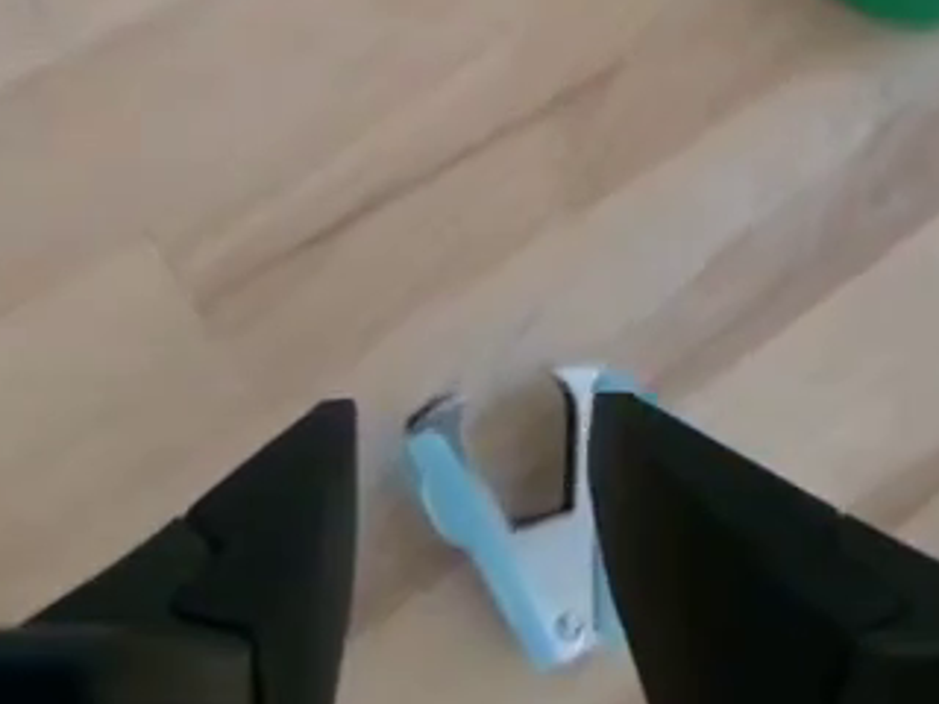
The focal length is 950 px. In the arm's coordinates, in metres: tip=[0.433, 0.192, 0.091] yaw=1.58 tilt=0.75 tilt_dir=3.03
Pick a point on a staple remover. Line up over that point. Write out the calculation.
Staple remover: pixel (526, 535)
Spot straight below the gripper: (381, 524)
Gap right in the image ≈ 0.026 m
Gap up in the image ≈ -0.003 m
Image right, in the arm's axes = (cos(yaw), sin(yaw)) = (cos(1.58), sin(1.58)) = (-0.009, 1.000)
Image up, in the arm's axes = (-sin(yaw), cos(yaw)) = (-1.000, -0.009)
Move = gap right × image right + gap up × image up = 0.026 × (-0.009, 1.000) + (-0.003) × (-1.000, -0.009) = (0.003, 0.026) m
Goal = tip + move = (0.433, 0.192) + (0.003, 0.026) = (0.436, 0.218) m
Length of the move = √(0.003² + 0.026²) = 0.026 m
Lined up before the move (within 0.02 m)? 0.026 ≥ 0.02, so no
